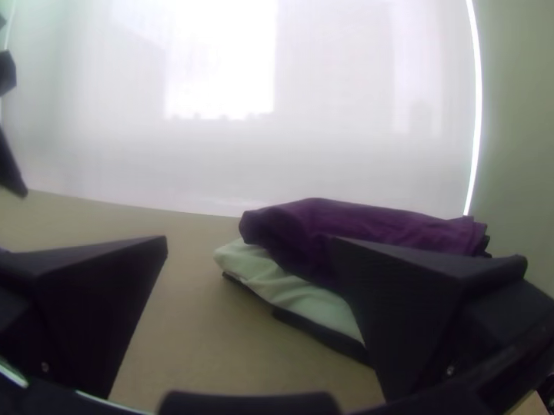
Q1. is the point at 408,137 further away than 40 in from cam
Yes or no?
A1. No.

Q2. is the point at 221,92 further away than 45 in from cam
Yes or no?
A2. No.

Q3. is the point at 102,184 further away than 39 in from cam
Yes or no?
A3. No.

Q4. is the point at 74,18 further away than 9 in from cam
Yes or no?
A4. Yes.

Q5. is the point at 206,55 further away than 50 in from cam
Yes or no?
A5. No.

Q6. is the point at 455,53 further away than 10 in from cam
Yes or no?
A6. Yes.

Q7. Guess how far the point at 287,120 is from the lens. In inches, please. Round it. Leave out the unit.
A7. 25

Q8. What is the distance between the point at 221,92 and the point at 102,184, measured point to point (inches)? Round it. Leave out the unit.
A8. 19

